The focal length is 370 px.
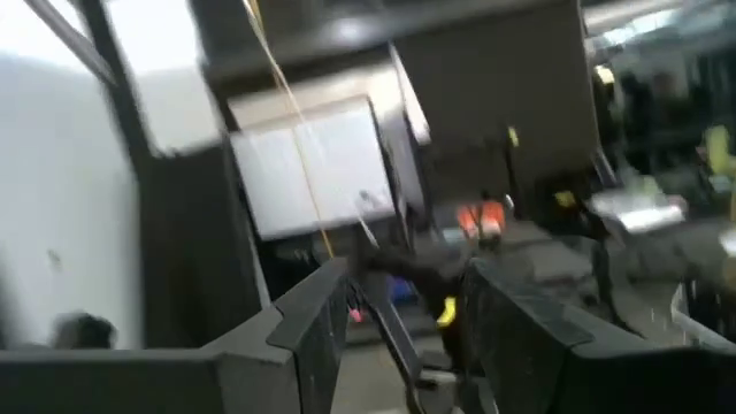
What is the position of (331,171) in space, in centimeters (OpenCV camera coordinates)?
(-34.3, -28.3, 297.5)

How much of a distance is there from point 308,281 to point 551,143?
3620 millimetres

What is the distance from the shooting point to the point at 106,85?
570mm

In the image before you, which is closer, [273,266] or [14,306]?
[14,306]

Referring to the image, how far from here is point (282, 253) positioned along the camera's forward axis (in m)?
3.294

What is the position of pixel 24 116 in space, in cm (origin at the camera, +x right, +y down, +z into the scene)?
(-221.0, -57.2, 232.4)

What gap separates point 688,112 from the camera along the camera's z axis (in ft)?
10.387

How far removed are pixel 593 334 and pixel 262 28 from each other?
3.829 meters

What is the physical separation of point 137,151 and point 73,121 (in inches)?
107.44

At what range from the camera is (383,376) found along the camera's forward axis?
2.322 m

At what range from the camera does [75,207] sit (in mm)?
2513

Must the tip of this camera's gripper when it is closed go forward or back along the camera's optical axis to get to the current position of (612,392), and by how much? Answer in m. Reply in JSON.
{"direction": "back", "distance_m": 0.060}

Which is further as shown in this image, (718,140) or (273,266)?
(273,266)

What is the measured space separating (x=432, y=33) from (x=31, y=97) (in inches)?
117.75

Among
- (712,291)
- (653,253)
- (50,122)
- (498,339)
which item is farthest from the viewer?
(653,253)

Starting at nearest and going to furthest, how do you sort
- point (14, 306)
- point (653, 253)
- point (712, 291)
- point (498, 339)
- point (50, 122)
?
point (498, 339) → point (712, 291) → point (14, 306) → point (50, 122) → point (653, 253)

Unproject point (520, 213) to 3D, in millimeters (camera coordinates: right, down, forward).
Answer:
(583, 24, 1489)

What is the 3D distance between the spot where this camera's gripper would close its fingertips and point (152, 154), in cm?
62.4

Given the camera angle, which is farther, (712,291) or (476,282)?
(712,291)

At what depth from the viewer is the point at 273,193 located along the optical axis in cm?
307.0

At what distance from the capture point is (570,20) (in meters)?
3.137

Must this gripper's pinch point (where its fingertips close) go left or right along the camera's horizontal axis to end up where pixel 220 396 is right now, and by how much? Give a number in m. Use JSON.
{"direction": "left", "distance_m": 0.026}

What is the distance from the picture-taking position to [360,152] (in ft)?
9.578

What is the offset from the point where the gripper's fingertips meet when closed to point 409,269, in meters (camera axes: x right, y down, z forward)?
(0.044, 0.078, 0.468)

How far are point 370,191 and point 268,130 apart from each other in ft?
3.173

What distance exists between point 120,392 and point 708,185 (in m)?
2.805

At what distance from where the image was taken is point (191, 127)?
3152mm
